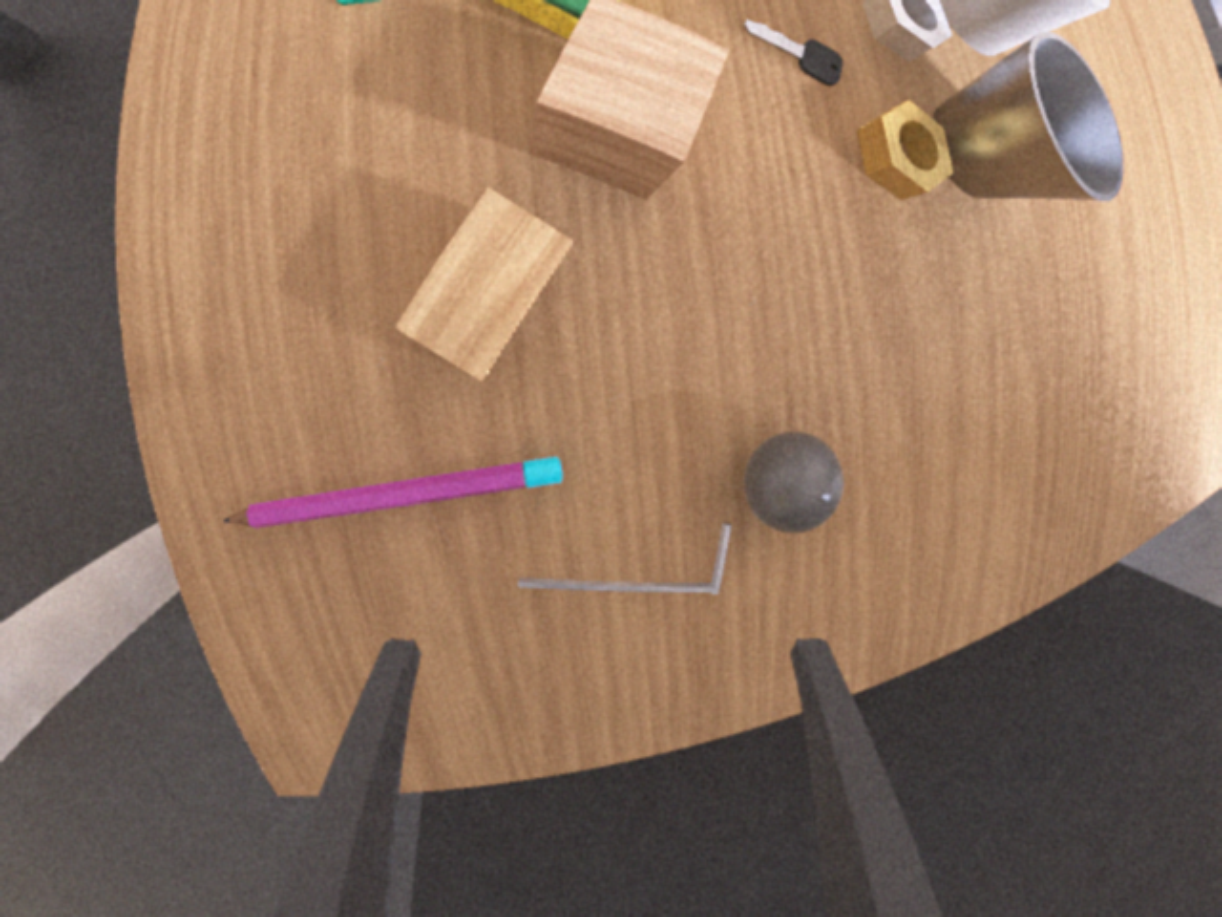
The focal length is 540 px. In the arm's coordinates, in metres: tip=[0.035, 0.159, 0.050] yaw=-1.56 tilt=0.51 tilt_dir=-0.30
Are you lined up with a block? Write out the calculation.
Block: pixel (484, 283)
Where the gripper would land: (560, 515)
Error right in the picture ~ -0.026 m
Error up in the picture ~ 0.083 m
Picture right, in the arm's axes = (cos(yaw), sin(yaw)) = (cos(-1.56), sin(-1.56)) = (0.011, -1.000)
Picture up, in the arm's axes = (-sin(yaw), cos(yaw)) = (1.000, 0.011)
Move = error right * picture right + error up * picture up = -0.026 * (0.011, -1.000) + 0.083 * (1.000, 0.011) = (0.083, 0.027) m
New position = tip + move = (0.035, 0.159) + (0.083, 0.027) = (0.118, 0.186) m
Distance to move = sqrt(0.083**2 + 0.027**2) = 0.087 m
Lined up (within 0.02 m)? 0.087 >= 0.02, so no
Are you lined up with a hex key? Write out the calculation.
Hex key: pixel (642, 587)
Where the gripper would land: (560, 515)
Error right in the picture ~ 0.032 m
Error up in the picture ~ -0.031 m
Picture right, in the arm's axes = (cos(yaw), sin(yaw)) = (cos(-1.56), sin(-1.56)) = (0.011, -1.000)
Picture up, in the arm's axes = (-sin(yaw), cos(yaw)) = (1.000, 0.011)
Move = error right * picture right + error up * picture up = 0.032 * (0.011, -1.000) + (-0.031) * (1.000, 0.011) = (-0.031, -0.032) m
New position = tip + move = (0.035, 0.159) + (-0.031, -0.032) = (0.004, 0.127) m
Distance to move = sqrt((-0.031)**2 + (-0.032)**2) = 0.045 m
Lined up (within 0.02 m)? 0.045 >= 0.02, so no
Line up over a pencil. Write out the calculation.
Pencil: pixel (401, 493)
Where the gripper would land: (560, 515)
Error right in the picture ~ -0.059 m
Error up in the picture ~ 0.014 m
Picture right, in the arm's axes = (cos(yaw), sin(yaw)) = (cos(-1.56), sin(-1.56)) = (0.011, -1.000)
Picture up, in the arm's axes = (-sin(yaw), cos(yaw)) = (1.000, 0.011)
Move = error right * picture right + error up * picture up = -0.059 * (0.011, -1.000) + 0.014 * (1.000, 0.011) = (0.013, 0.059) m
New position = tip + move = (0.035, 0.159) + (0.013, 0.059) = (0.048, 0.218) m
Distance to move = sqrt(0.013**2 + 0.059**2) = 0.060 m
Lined up already (within 0.02 m)? 0.060 >= 0.02, so no
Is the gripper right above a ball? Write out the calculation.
Ball: pixel (793, 482)
Where the gripper would land: (560, 515)
Error right in the picture ~ 0.078 m
Error up in the picture ~ 0.018 m
Picture right, in the arm's axes = (cos(yaw), sin(yaw)) = (cos(-1.56), sin(-1.56)) = (0.011, -1.000)
Picture up, in the arm's axes = (-sin(yaw), cos(yaw)) = (1.000, 0.011)
Move = error right * picture right + error up * picture up = 0.078 * (0.011, -1.000) + 0.018 * (1.000, 0.011) = (0.019, -0.078) m
New position = tip + move = (0.035, 0.159) + (0.019, -0.078) = (0.054, 0.081) m
Distance to move = sqrt(0.019**2 + (-0.078)**2) = 0.080 m
Lined up (within 0.02 m)? 0.080 >= 0.02, so no
